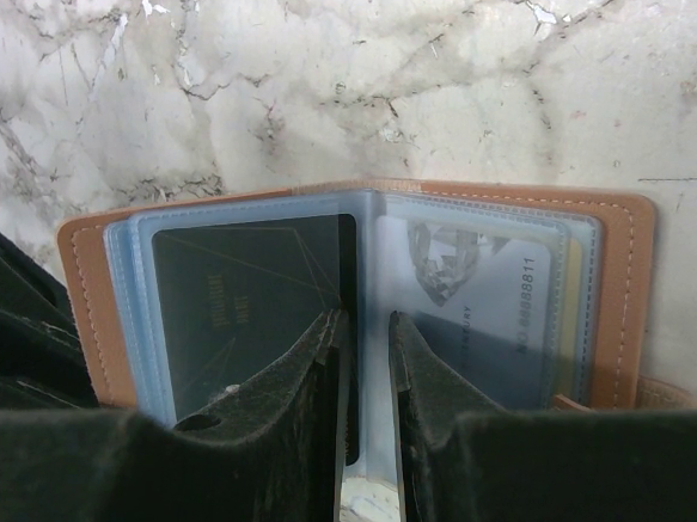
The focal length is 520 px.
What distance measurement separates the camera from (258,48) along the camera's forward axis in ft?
0.573

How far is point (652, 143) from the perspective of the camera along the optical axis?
101mm

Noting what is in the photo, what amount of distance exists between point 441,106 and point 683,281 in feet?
0.231

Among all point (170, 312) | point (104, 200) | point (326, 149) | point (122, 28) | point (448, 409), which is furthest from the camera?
point (104, 200)

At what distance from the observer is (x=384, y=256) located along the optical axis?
0.481ft

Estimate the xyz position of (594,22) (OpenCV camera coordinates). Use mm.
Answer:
(51, -50, 104)

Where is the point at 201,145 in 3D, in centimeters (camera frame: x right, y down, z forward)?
(-5.8, -4.6, 21.0)

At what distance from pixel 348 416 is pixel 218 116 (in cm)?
12.0

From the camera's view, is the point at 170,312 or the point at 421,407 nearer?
the point at 421,407

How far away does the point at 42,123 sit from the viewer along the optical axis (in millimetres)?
317

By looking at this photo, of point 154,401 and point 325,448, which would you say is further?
point 154,401

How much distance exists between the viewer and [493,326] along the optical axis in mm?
127

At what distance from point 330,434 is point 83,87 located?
0.242 metres

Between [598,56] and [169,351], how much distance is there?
0.123 metres

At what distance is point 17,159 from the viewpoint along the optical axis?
0.361 metres

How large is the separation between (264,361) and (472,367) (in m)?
0.057

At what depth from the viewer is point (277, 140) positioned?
17.9 cm

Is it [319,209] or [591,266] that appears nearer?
[591,266]

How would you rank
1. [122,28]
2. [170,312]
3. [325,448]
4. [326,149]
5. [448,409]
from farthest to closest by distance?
[122,28] → [326,149] → [170,312] → [325,448] → [448,409]

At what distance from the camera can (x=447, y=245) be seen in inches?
5.18

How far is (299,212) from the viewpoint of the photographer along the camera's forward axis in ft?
0.453

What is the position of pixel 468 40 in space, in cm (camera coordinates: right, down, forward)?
(2.9, -5.4, 12.4)
